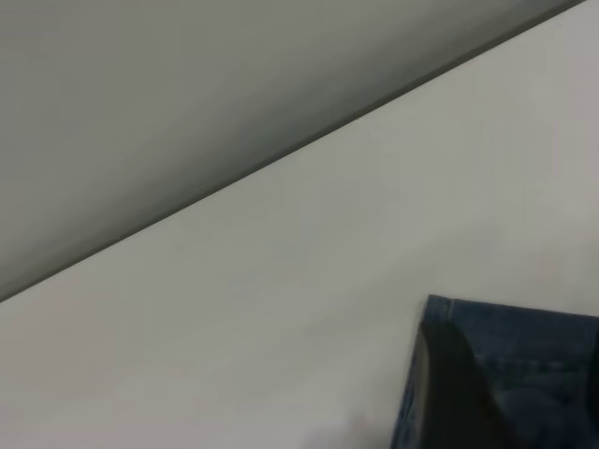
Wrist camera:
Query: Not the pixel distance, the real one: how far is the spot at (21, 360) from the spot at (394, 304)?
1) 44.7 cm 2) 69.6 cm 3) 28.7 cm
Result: 3
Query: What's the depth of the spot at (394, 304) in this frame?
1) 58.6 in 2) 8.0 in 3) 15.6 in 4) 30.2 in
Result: 3
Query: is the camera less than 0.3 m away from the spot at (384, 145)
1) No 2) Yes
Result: 1
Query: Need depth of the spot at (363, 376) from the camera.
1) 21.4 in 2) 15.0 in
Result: 2
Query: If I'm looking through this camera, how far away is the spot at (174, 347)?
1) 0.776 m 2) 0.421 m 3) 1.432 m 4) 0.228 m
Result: 2
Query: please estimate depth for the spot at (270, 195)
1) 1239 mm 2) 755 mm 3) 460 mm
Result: 3
